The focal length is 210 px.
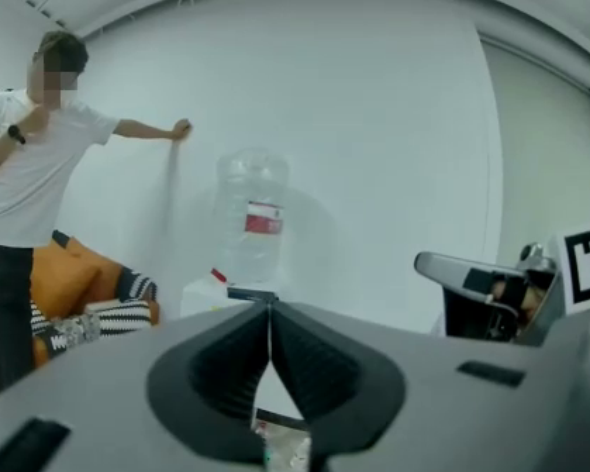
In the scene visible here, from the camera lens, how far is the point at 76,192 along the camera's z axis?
1.016 meters

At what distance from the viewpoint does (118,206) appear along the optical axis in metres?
0.988

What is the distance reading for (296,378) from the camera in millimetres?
97

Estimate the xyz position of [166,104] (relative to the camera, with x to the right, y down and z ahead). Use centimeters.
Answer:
(-74.8, -74.9, 95.5)

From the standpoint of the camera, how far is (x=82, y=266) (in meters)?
0.809

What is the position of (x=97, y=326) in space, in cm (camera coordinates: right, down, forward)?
(-76.7, 40.1, 63.7)

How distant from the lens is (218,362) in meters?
0.079

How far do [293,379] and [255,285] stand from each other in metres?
0.666

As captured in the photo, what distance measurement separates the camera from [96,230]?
39.11 inches

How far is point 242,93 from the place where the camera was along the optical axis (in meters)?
0.906

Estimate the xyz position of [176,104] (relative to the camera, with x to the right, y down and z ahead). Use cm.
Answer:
(-67.2, -73.2, 94.9)

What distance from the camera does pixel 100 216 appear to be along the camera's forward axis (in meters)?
0.995

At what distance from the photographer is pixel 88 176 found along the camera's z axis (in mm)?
1015
